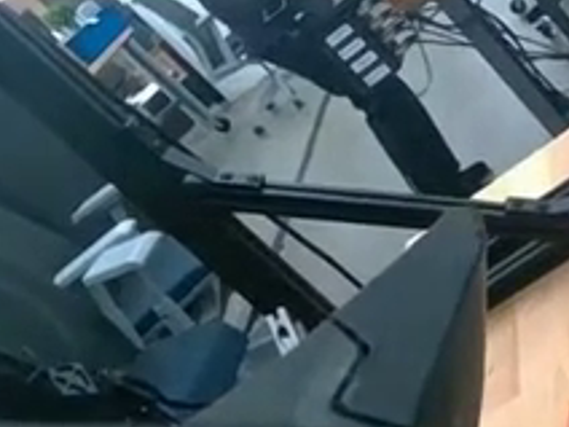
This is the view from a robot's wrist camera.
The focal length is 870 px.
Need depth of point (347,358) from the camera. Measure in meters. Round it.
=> 0.07 m.
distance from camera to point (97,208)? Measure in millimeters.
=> 3008 mm.
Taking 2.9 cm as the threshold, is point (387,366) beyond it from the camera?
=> Yep.
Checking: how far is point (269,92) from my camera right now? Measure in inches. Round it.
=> 219 in.
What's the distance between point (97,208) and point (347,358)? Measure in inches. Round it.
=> 118 in.
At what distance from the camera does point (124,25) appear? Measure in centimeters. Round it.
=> 532 cm.
